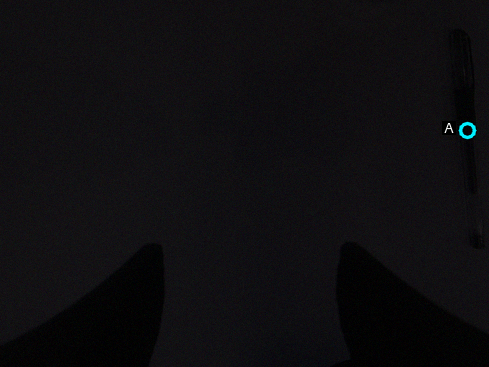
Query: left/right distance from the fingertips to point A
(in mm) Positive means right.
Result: +148
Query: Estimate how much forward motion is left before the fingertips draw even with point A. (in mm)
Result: 151
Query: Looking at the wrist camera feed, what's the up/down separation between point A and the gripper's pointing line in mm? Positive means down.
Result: -6
